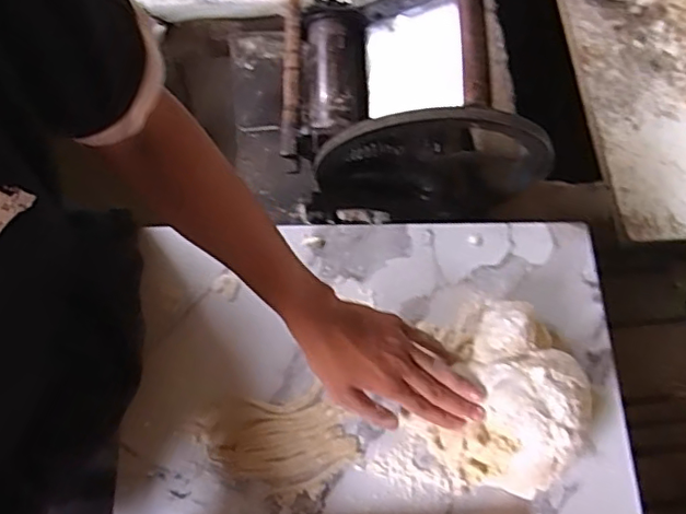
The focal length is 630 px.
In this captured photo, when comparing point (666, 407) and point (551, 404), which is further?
point (666, 407)

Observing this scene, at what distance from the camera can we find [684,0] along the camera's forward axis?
106.0cm

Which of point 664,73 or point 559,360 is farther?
point 664,73

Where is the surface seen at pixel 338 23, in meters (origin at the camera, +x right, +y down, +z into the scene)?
(-0.005, -0.277, 0.729)

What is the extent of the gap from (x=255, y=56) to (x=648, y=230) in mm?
648

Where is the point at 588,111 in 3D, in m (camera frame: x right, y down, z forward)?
(0.388, -0.233, 1.000)

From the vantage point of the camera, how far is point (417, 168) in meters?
0.687

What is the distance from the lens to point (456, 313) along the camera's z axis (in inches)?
25.86

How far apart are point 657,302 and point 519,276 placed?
1.743 ft

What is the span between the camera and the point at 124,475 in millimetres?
590

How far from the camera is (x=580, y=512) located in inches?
24.30

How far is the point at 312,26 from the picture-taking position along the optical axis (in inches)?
28.93

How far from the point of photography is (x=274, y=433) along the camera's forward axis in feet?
1.995

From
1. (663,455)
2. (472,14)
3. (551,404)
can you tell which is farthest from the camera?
(663,455)

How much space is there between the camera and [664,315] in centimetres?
107.4

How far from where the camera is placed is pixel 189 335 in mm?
633

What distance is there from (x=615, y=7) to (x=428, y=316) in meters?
0.713

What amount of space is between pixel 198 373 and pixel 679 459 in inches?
31.14

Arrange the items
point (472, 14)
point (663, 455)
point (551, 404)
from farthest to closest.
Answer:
point (663, 455) → point (472, 14) → point (551, 404)

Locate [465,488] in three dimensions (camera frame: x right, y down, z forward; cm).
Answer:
(11.5, 21.7, 61.0)

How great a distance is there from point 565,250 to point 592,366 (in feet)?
0.405

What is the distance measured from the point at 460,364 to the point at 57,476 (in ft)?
1.176

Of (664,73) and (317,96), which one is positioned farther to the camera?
(664,73)
